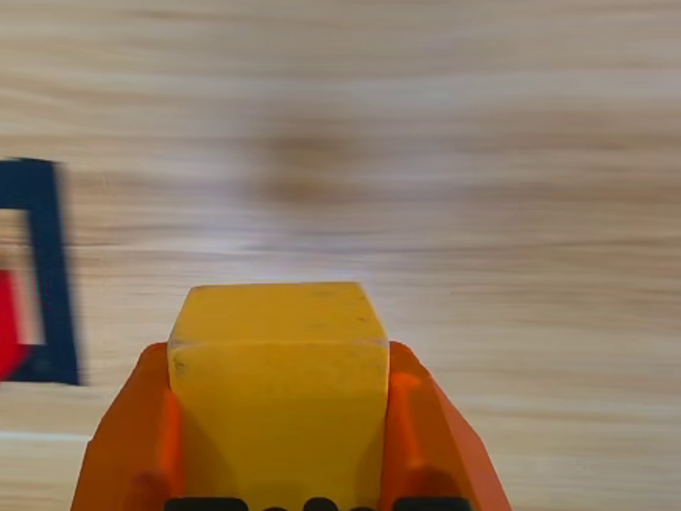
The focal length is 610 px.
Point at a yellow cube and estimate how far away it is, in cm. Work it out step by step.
Pixel: (276, 365)
Edges: (179, 401), (386, 396)
Size in the image = sqrt((386 - 179)^2 + (401 - 396)^2) = 207 px
Real size ≈ 4.1 cm
Depth = focal length * real size / size in the image = 610 * 4.1 / 207 = 12.1 cm
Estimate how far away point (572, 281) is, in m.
0.245
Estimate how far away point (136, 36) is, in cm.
22.1
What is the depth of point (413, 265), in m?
0.248
